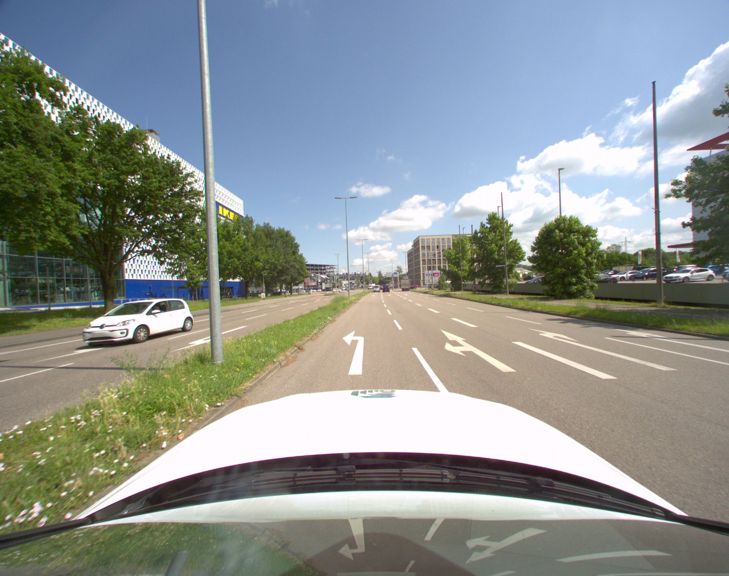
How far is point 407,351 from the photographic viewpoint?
6601mm

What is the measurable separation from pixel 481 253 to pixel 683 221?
2158 centimetres

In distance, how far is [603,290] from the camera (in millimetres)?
25160

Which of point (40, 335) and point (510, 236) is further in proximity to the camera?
point (510, 236)

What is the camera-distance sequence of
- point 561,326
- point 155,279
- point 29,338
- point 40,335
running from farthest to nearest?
1. point 155,279
2. point 40,335
3. point 29,338
4. point 561,326

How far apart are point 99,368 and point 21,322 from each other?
62.3 ft

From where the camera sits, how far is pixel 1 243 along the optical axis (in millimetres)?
17369

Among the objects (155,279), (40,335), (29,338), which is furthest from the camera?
(155,279)

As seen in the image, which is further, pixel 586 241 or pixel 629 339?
pixel 586 241

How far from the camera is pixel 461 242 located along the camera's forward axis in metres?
50.5

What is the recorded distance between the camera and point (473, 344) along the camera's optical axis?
23.7 ft

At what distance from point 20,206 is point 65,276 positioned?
134 feet

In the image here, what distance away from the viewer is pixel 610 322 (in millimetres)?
11035

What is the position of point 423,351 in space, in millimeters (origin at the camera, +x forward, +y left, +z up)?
(6595, -1317, -1546)

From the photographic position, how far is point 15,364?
710 centimetres

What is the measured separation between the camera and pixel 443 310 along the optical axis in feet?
60.0

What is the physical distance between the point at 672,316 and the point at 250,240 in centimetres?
5451

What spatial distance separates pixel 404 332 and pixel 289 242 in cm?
7125

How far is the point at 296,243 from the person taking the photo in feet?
262

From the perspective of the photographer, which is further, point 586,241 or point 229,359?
point 586,241

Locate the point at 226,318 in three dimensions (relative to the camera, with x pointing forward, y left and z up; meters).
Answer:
(18.41, 9.68, -2.14)

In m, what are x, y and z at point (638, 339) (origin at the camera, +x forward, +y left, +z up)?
(7.75, -7.62, -1.48)

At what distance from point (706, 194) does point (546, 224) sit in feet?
36.1
